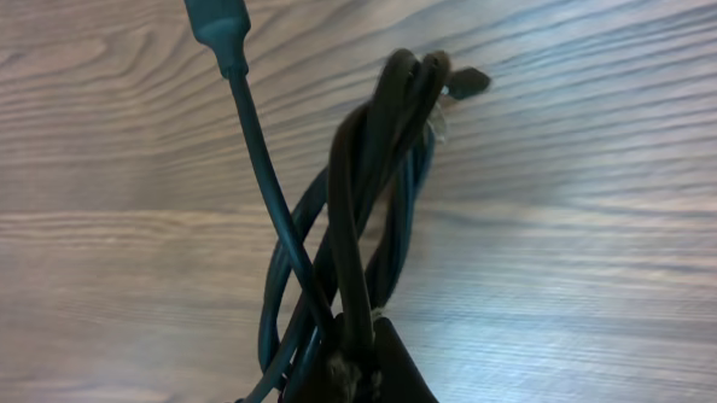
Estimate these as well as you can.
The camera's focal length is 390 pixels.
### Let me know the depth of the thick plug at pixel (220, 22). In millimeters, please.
92

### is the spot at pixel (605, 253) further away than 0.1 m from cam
yes

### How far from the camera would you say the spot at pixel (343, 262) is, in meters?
0.078

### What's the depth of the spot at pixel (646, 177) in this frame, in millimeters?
201

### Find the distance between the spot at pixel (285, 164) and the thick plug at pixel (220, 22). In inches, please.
6.5

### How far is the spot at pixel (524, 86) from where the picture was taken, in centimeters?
20.6

